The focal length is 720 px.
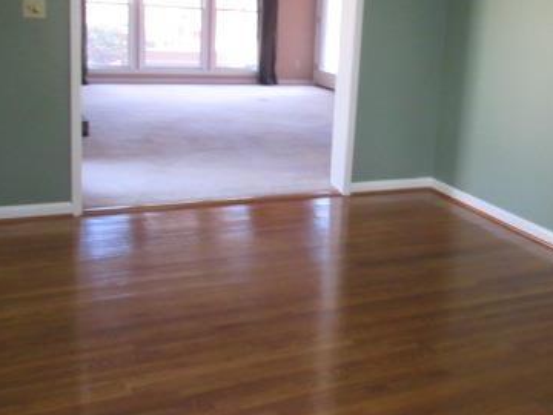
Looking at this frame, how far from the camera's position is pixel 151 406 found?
2.60m

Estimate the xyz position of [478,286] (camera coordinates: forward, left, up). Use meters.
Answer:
(3.66, -1.04, -0.41)

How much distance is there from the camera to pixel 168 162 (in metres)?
6.02

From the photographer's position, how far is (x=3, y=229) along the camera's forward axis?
14.2 feet

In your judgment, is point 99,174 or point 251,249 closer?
point 251,249

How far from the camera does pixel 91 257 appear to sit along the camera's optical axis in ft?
12.9

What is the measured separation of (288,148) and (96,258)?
3050 millimetres

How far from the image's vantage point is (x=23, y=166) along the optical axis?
4.44 m

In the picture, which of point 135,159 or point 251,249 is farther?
point 135,159

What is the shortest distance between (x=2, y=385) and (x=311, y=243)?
195cm

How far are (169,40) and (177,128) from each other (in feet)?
13.0

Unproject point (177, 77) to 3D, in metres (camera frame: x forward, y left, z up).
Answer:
(11.01, 1.49, 1.97)

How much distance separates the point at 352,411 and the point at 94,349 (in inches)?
42.3

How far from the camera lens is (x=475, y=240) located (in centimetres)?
436

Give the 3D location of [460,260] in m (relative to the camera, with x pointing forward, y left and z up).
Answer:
(4.02, -1.04, -0.30)

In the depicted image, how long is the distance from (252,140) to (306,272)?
333cm

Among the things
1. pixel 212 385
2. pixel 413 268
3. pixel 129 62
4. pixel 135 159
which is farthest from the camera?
pixel 129 62

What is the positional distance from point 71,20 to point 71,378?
2.30 metres

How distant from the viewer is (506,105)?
4.59 m

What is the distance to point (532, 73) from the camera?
4334 millimetres

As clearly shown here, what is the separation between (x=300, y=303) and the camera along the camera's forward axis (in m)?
3.44

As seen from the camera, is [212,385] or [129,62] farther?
[129,62]

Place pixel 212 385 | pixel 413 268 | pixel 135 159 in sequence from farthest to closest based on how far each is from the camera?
pixel 135 159
pixel 413 268
pixel 212 385
